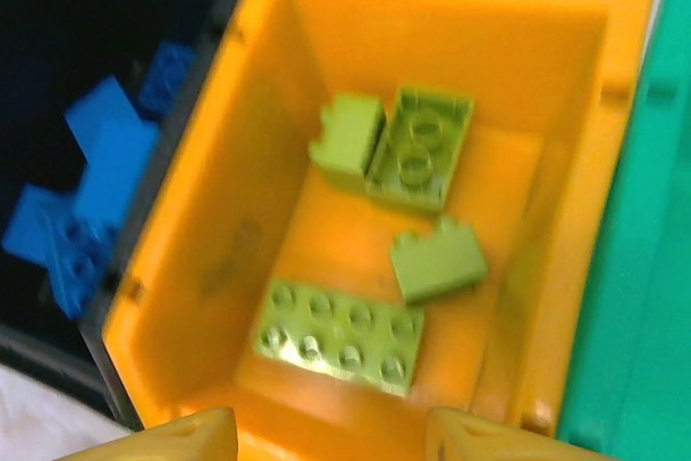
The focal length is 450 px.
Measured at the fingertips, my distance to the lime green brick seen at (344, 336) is 8 cm.
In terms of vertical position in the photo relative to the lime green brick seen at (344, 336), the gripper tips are further down.
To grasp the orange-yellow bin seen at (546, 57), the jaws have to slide right.
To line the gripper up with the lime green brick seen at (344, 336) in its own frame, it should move 1 cm right and 3 cm down.
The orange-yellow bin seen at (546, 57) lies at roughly 15 cm from the camera.
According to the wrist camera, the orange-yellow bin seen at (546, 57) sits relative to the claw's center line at 7 cm up.
